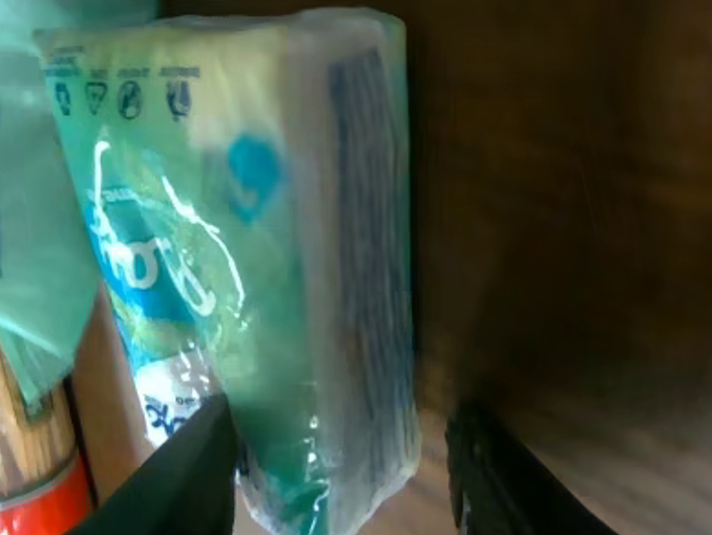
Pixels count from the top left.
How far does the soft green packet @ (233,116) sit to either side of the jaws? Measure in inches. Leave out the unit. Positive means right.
-0.5
